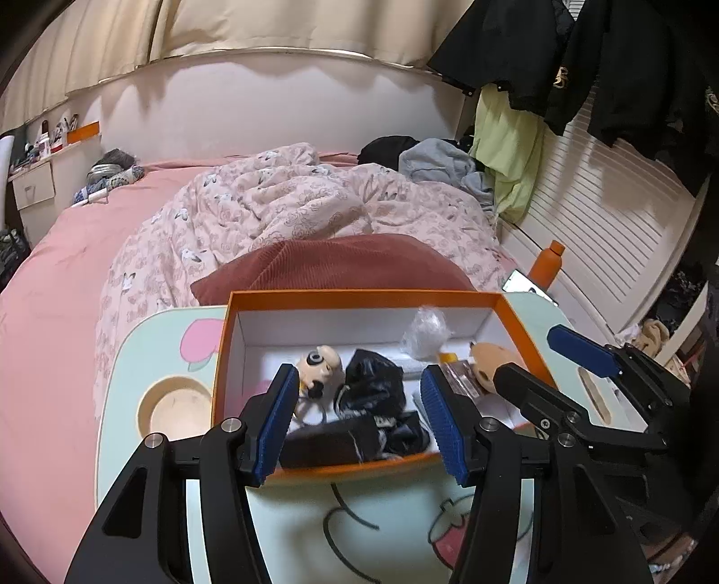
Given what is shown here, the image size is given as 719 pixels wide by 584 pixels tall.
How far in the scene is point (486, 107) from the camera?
29.67 inches

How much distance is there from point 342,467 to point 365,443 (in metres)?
0.021

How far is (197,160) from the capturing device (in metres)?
1.022

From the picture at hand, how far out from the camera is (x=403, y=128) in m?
1.128

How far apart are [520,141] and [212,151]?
127.7cm

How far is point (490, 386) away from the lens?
0.609 feet

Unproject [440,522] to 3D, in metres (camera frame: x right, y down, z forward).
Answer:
(0.060, 0.162, 0.148)

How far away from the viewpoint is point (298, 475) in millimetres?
114

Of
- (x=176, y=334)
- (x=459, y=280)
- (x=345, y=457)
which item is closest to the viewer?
(x=345, y=457)

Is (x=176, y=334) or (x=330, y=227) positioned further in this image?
(x=330, y=227)

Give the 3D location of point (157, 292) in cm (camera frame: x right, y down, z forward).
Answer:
(-37.7, -1.8, 42.0)

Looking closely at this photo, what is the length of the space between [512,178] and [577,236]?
29.9 centimetres

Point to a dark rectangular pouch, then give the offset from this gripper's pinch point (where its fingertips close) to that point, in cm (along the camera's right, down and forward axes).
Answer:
(330, 445), offset (-1.4, 4.1, 0.1)

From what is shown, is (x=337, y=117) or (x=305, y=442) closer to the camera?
(x=305, y=442)

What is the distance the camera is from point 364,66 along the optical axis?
89.0 cm

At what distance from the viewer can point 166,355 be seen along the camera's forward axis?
206 millimetres

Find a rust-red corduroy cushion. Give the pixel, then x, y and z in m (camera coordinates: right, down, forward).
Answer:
(342,265), at (-0.019, -0.041, 0.314)

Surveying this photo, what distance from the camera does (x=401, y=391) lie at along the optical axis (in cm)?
18.2

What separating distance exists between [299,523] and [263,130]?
133.5 cm
